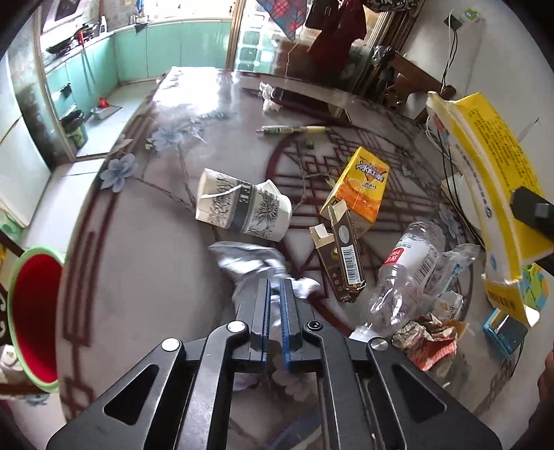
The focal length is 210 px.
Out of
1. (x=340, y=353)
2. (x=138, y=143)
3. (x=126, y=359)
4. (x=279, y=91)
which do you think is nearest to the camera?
(x=340, y=353)

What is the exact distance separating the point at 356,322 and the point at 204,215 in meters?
0.18

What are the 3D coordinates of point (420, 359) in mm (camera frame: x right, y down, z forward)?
(157, 141, 153)

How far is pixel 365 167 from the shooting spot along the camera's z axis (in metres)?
0.26

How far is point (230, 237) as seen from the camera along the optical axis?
8.24 inches

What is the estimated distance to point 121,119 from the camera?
51.55 inches

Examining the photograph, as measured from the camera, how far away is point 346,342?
0.229 feet

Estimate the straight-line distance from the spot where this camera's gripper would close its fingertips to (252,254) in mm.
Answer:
52

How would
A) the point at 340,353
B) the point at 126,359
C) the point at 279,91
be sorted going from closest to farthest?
the point at 340,353 < the point at 126,359 < the point at 279,91

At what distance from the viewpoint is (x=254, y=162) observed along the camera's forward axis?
0.27 meters

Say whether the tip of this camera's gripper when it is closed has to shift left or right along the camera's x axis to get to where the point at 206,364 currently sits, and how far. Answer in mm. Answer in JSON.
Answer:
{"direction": "left", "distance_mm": 21}

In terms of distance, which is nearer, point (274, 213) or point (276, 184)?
point (274, 213)

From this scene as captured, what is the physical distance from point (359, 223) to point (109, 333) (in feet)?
0.92

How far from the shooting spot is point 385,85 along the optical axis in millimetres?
709

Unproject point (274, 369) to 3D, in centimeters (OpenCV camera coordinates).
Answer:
(0.1, 12.3, 15.5)

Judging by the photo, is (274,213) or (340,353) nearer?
(340,353)

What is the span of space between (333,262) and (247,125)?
245mm

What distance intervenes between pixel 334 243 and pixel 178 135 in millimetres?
259

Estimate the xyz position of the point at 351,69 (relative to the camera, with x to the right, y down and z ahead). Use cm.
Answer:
(41.8, -84.4, 84.8)

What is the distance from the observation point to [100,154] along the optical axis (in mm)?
1095

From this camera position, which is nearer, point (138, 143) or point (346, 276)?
point (346, 276)

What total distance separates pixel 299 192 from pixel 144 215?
0.598ft

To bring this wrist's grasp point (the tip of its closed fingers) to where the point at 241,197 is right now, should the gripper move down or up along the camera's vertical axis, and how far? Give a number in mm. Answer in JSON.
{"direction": "up", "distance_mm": 61}

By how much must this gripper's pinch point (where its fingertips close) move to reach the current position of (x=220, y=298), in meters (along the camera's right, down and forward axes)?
(-0.047, 0.028, 0.047)

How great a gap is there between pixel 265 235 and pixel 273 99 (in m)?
0.29

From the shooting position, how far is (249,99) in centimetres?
35.5

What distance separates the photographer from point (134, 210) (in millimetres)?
199
